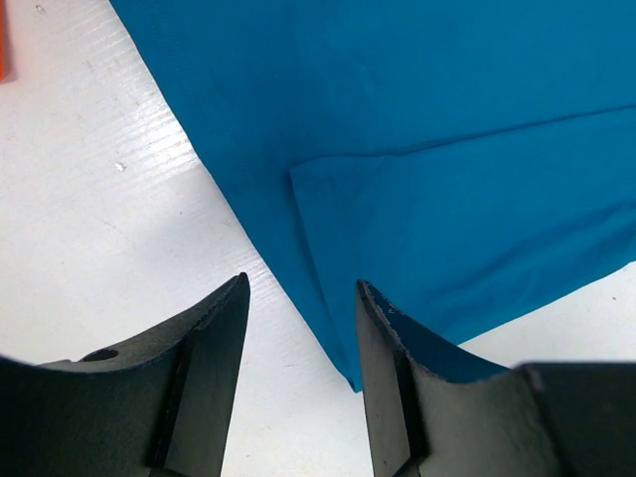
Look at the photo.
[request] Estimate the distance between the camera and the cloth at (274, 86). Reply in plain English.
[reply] Seen from the camera, the cloth at (274, 86) lies at a depth of 21.6 centimetres.
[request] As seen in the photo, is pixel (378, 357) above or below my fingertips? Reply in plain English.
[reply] Pixel (378, 357) appears below the fingertips in the photo.
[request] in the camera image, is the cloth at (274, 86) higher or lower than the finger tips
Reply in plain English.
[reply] In the camera image, the cloth at (274, 86) appears higher than the finger tips.
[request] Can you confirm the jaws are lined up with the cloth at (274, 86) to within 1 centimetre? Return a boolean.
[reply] false
